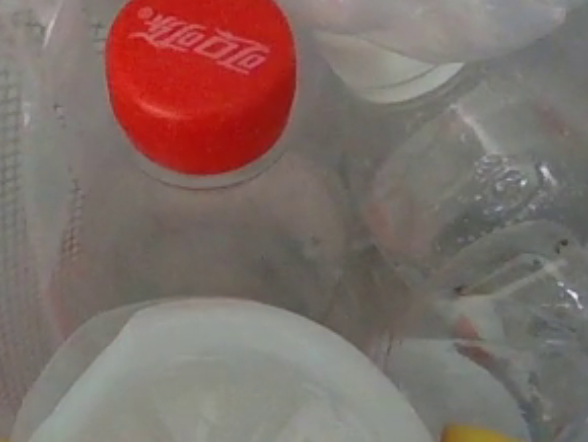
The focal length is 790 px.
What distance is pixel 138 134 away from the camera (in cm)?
12.1

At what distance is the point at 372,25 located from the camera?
0.126 m

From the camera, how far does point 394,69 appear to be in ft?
0.508

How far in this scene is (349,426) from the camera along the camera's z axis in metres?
0.072

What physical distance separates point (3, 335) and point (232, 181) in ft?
0.206

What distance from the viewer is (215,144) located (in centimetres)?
12.1

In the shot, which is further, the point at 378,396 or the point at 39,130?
the point at 39,130

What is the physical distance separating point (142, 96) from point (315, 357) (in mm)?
57

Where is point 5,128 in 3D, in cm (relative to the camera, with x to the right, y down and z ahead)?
(-5.0, -1.6, 13.2)

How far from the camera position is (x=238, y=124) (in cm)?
11.9

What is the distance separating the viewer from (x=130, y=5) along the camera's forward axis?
0.396ft

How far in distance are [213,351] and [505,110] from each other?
123 millimetres

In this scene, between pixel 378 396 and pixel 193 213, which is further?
pixel 193 213

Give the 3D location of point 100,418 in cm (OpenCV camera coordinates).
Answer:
(-1.7, 1.7, 6.9)

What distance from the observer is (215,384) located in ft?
0.236

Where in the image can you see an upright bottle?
(173, 236)

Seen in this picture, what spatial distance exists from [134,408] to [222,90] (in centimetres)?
5.9
